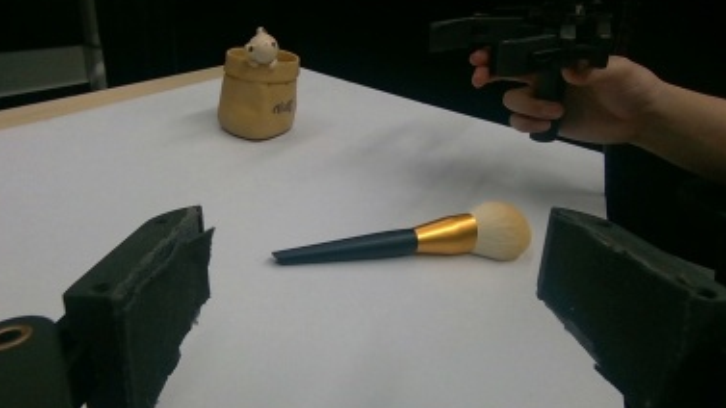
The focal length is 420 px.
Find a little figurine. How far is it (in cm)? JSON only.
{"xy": [260, 47], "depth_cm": 37.6}
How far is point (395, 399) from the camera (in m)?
0.203
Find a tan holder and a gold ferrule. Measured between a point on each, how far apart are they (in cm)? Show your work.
Tan holder: pixel (259, 87), depth ≈ 40.0 cm
Gold ferrule: pixel (445, 235), depth ≈ 29.5 cm
Gap in the image plane ≈ 20.2 cm
Depth gap = 40.0 - 29.5 = 10.5 cm
Straight-line distance = √(gap in the image plane² + depth gap²) = √(20.2² + 10.5²) = 22.8 cm
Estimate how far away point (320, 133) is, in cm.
46.4
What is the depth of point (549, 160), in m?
0.504
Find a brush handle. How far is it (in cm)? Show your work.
Position in the image: (386, 245)
Opposite edges: (276, 258), (416, 240)
Span in pixels = √((416 - 276)² + (258 - 240)²) = 141 px
Real span ≈ 9.6 cm
Depth = focal length · real span / span in pixels = 420 · 9.6 / 141 = 28.6 cm
